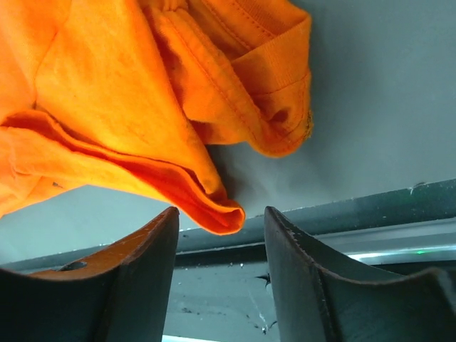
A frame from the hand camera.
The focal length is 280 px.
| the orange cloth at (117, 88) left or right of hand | Left |
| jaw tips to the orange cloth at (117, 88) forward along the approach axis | 2.8 cm |
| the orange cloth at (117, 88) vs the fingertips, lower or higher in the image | Higher |
